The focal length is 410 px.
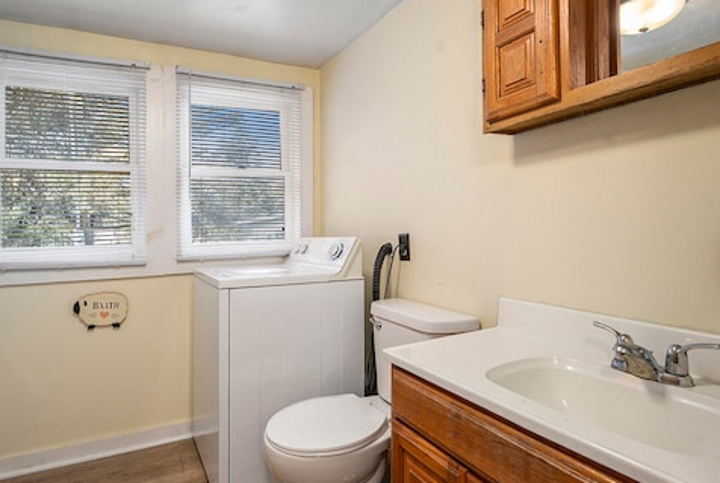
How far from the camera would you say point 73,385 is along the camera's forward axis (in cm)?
212

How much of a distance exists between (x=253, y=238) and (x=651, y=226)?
6.88 feet

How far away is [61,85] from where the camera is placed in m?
2.06

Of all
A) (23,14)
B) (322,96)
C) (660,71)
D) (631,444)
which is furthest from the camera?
(322,96)

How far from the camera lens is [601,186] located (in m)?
1.26

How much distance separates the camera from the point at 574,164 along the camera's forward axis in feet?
4.36

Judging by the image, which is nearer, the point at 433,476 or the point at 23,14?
the point at 433,476

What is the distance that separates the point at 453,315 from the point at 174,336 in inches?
64.8

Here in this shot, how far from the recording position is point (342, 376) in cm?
209

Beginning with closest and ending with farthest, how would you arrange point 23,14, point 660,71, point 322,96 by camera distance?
point 660,71 → point 23,14 → point 322,96

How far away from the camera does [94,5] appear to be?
1.86 m

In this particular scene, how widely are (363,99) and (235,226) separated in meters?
1.12

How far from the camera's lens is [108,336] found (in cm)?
220

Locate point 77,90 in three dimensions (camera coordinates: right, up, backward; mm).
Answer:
(-1551, 832, -2099)

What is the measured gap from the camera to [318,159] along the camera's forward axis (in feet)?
9.30

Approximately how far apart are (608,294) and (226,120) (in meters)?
2.22

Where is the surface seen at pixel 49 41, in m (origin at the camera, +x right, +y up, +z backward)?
(-1.68, 1.08, -2.04)

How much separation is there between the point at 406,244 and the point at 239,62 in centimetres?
162

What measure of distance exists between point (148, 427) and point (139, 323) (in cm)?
60

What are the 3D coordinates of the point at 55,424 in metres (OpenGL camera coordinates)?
(-1.62, -0.97, -2.08)

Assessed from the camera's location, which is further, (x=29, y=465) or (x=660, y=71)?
(x=29, y=465)

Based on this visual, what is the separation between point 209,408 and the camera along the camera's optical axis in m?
1.97

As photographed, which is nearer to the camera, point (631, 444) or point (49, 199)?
point (631, 444)
